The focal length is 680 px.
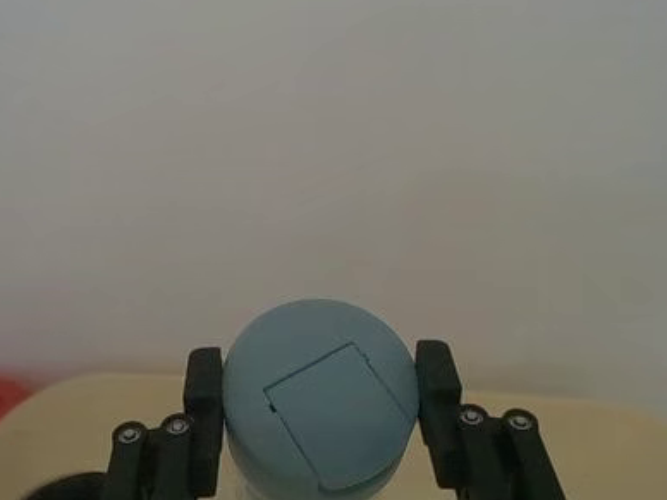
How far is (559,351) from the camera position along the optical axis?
35.1cm

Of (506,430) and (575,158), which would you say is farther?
(575,158)

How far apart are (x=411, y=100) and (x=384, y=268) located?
90 mm

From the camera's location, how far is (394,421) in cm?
16.4

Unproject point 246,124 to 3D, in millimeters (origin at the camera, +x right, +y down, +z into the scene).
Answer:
(-38, -55, 290)

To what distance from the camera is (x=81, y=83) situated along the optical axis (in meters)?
0.287

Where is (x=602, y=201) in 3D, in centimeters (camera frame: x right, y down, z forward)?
(11.5, -2.1, 29.5)

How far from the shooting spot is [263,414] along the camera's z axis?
16.2 cm

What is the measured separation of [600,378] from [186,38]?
267mm

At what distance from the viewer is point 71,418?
371 mm

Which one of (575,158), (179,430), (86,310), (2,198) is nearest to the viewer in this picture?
(179,430)

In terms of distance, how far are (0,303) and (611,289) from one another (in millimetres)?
325

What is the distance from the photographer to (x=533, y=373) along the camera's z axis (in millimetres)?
363

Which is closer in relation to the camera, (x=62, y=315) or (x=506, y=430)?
(x=506, y=430)

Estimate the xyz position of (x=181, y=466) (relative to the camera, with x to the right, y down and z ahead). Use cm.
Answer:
(-3.2, 4.5, 14.1)

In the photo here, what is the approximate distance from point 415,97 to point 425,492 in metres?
0.216

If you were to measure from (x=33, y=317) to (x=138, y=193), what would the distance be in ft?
0.394

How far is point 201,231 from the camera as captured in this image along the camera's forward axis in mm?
330

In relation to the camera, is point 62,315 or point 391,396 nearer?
point 391,396

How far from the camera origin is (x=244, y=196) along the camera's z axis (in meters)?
0.314

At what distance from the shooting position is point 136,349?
389 millimetres

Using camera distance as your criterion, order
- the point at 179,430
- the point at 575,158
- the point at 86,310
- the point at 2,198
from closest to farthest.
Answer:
the point at 179,430, the point at 575,158, the point at 2,198, the point at 86,310

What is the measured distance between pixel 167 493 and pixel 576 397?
0.290m
